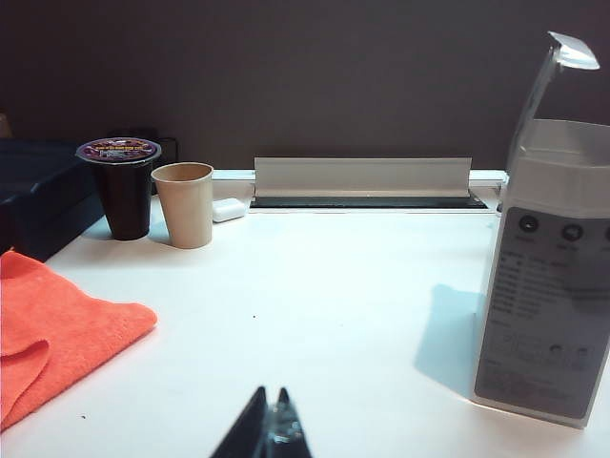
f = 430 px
Operator: I'm aiming for the orange cloth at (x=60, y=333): left or right from here?
Robot: left
Operator: depth of the orange cloth
(Unit: centimetres)
Robot: 38.8
